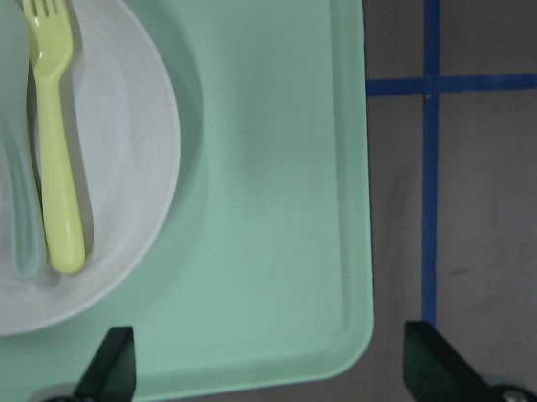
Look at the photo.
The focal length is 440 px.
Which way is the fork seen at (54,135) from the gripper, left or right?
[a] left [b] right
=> a
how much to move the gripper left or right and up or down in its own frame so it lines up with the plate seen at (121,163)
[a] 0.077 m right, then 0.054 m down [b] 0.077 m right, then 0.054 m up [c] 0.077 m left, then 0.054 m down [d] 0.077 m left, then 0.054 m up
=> d
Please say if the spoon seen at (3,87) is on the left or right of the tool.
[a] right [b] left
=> b
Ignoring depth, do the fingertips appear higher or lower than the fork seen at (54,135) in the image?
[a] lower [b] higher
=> a
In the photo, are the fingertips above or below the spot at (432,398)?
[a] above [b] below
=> a
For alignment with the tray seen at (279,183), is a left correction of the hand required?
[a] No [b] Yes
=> a
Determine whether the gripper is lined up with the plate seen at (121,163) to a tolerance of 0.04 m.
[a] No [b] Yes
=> a
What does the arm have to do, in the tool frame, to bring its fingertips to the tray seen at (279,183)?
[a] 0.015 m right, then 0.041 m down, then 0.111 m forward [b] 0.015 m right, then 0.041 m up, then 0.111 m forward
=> b
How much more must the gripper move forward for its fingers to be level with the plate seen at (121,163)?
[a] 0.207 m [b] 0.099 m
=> b
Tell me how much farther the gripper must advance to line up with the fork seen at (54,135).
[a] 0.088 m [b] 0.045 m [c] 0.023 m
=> a
